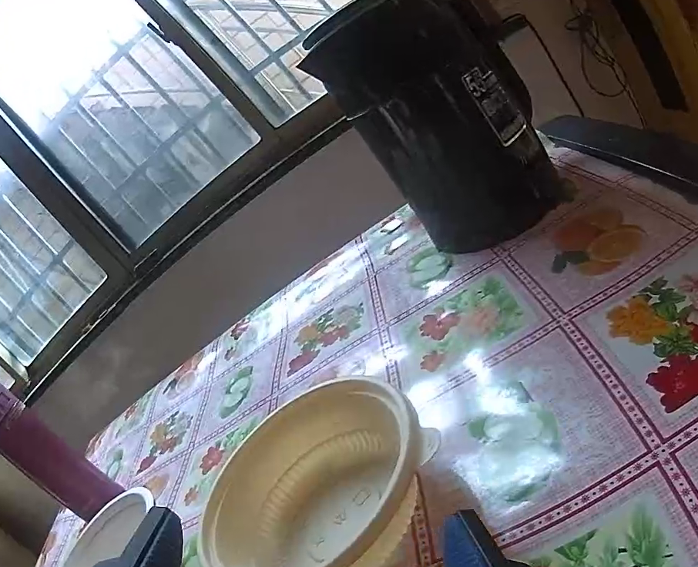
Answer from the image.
What margin of depth does the spot at column 599, row 178 have over the spot at column 439, row 541? I need it in mm. No need to be exact. Leave out the unit. 192
Need to know if the spot at column 668, row 312 is further from the camera than the spot at column 145, row 283. Nope.
How far is the spot at column 38, row 340 from me, looking through this camera? I need it in mm. No need to be exact. Leave out the unit. 1526
Compute the depth difference, the spot at column 5, row 236 minus the spot at column 682, row 260. I need it in mm. No need to be exact. Leave out the unit. 1113
Estimate, in the real 3D scene, the distance from the spot at column 439, row 541 to the spot at column 5, row 236. I need it in mm. No need to be exact. Leave out the unit. 1738
